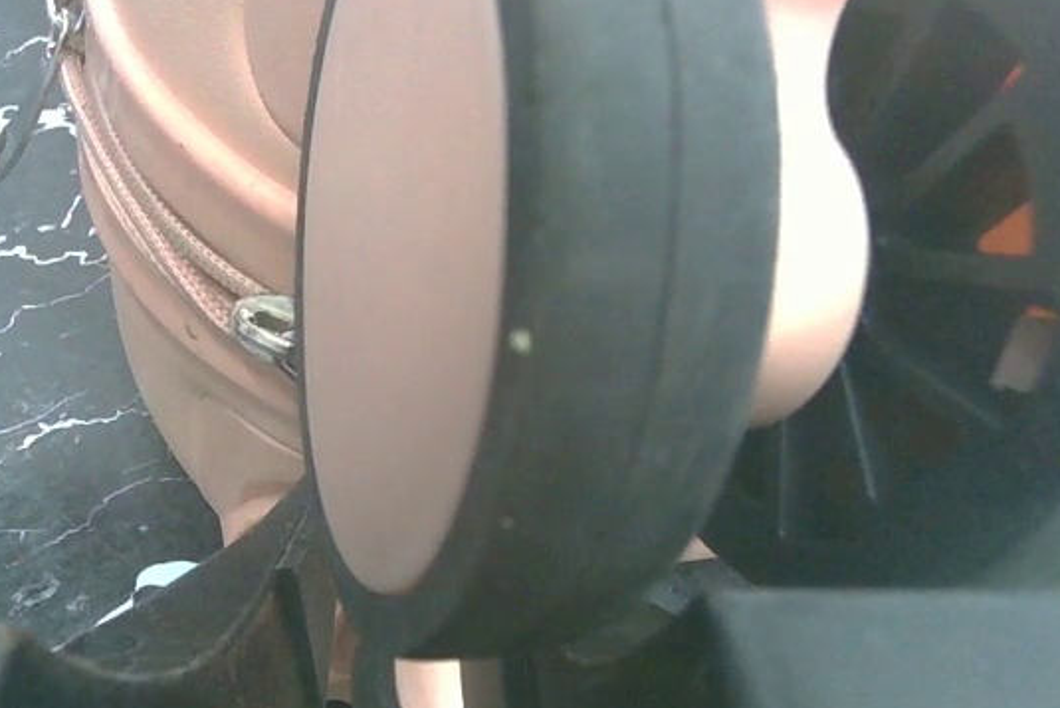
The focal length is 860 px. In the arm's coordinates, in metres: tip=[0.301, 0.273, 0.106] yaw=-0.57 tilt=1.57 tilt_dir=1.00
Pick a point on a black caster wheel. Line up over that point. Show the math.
Black caster wheel: pixel (539, 209)
Going straight down, the gripper lands at: (315, 661)
Gap right in the image ≈ -0.012 m, ignoring height (the point only appears right of the landing spot because of the viewpoint)
Gap up in the image ≈ -0.040 m, ignoring height (the point only appears above the landing spot because of the viewpoint)
Image right, in the arm's axes = (cos(yaw), sin(yaw)) = (cos(-0.57), sin(-0.57)) = (0.842, -0.540)
Image up, in the arm's axes = (-sin(yaw), cos(yaw)) = (0.540, 0.842)
Move = gap right · image right + gap up · image up = -0.012 · (0.842, -0.540) + (-0.040) · (0.540, 0.842) = (-0.032, -0.027) m
New position = tip + move = (0.301, 0.273) + (-0.032, -0.027) = (0.269, 0.246) m
Distance to move = √((-0.032)² + (-0.027)²) = 0.042 m
Lined up before moving (within 0.02 m)? 0.042 ≥ 0.02, so no
